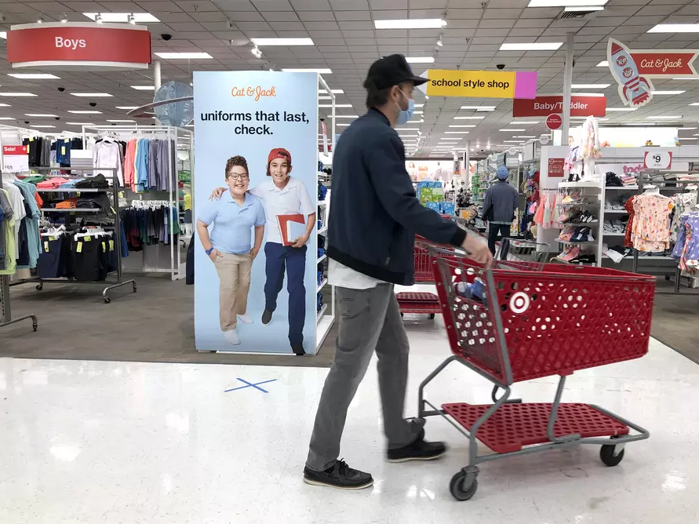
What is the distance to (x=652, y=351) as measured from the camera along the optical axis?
15.7 feet

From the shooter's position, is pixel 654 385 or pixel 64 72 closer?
pixel 654 385

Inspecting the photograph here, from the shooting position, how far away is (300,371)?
13.6 feet

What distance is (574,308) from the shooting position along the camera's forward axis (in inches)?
95.1

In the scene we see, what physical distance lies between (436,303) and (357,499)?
10.6 ft

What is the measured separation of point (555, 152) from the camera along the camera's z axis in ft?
32.3

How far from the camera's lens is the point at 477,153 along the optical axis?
3459cm

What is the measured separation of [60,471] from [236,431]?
0.86 meters

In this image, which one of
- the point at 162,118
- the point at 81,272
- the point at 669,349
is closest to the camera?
the point at 669,349

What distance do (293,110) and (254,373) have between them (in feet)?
6.61

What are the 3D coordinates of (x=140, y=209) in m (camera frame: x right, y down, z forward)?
(-3.29, -0.82, 8.82)

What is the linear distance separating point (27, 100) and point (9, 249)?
16.3 m

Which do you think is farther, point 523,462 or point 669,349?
point 669,349

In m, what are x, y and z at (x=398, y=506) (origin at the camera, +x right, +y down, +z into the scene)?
(0.21, 1.01, 2.30)

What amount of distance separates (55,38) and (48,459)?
650 centimetres

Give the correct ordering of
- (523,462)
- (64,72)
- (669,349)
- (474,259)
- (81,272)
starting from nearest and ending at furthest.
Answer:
1. (474,259)
2. (523,462)
3. (669,349)
4. (81,272)
5. (64,72)

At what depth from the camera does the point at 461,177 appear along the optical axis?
3161 centimetres

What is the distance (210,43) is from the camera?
11.5 meters

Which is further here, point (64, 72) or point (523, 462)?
point (64, 72)

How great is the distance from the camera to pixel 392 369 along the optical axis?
8.51ft

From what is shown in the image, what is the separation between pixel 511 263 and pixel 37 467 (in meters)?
2.52

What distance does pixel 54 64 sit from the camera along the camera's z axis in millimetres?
7489

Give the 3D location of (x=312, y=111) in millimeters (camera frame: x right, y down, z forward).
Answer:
(-284, -1160, 4304)
